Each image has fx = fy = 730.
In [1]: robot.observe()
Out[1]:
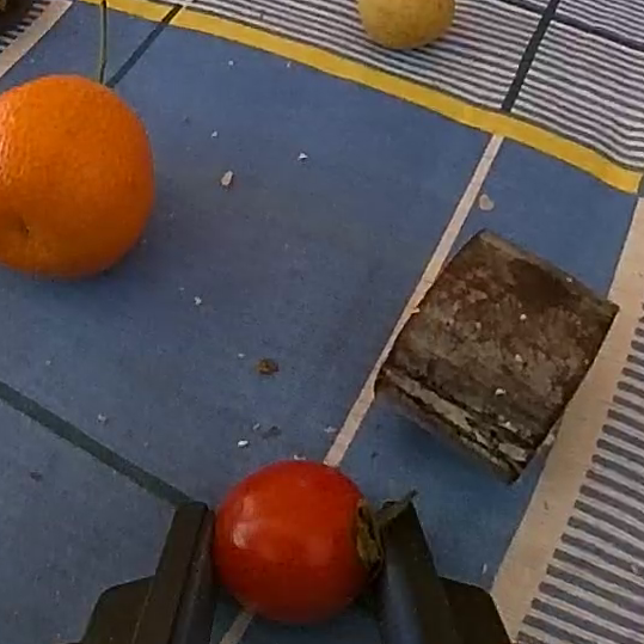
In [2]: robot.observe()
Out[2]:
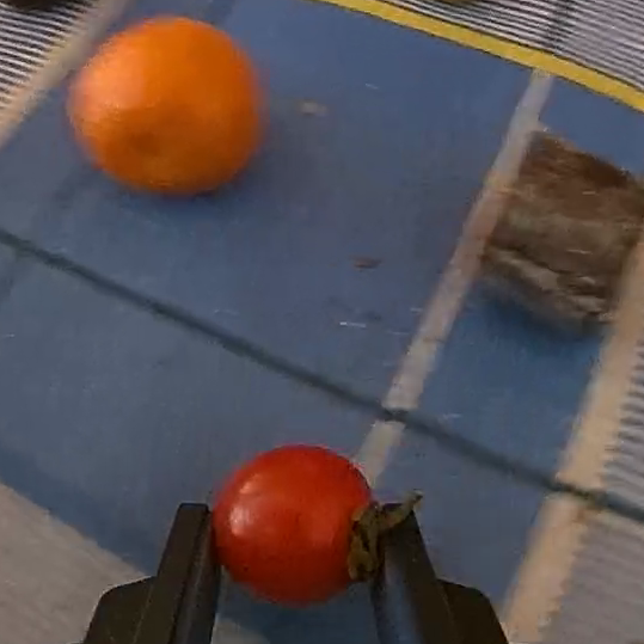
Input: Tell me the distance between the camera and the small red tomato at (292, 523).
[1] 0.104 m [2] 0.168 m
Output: 1
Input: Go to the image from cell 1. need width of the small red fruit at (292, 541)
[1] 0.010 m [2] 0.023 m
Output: 2
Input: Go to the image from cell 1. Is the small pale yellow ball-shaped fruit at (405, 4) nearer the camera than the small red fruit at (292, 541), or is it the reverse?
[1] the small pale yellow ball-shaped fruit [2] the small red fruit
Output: 2
